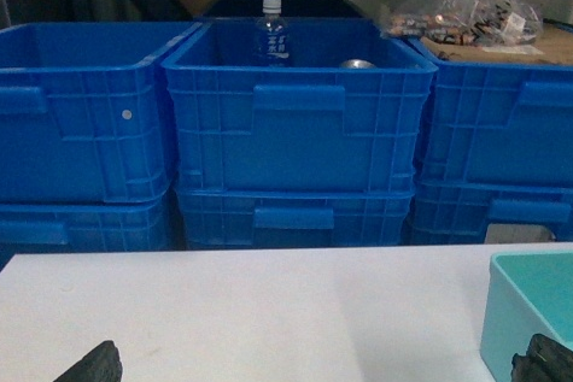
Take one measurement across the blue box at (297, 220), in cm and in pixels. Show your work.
Physical span ≈ 29.1 cm
Edges: (183, 219), (401, 222)
Apparent span = √((401 − 183)² + (222 − 219)²) = 218 px
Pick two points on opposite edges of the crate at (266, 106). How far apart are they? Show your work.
Physical span ≈ 29.0 cm
Edges: (175, 106), (421, 106)
Apparent span = 421 − 175 = 246 px
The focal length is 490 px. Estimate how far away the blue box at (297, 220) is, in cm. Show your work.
Depth = focal length × physical span / apparent span = 490 × 29.1 / 218 = 65.4 cm
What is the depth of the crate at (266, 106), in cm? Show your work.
Depth = focal length × physical span / apparent span = 490 × 29.0 / 246 = 57.8 cm
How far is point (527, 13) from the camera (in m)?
0.789
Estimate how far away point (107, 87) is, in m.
0.510
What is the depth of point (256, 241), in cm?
66.3
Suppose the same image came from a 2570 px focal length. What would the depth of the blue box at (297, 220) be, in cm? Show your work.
Depth = focal length × physical span / apparent span = 2570 × 29.1 / 218 = 343.1 cm
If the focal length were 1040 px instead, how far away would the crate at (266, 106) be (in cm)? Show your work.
Depth = focal length × physical span / apparent span = 1040 × 29.0 / 246 = 122.6 cm
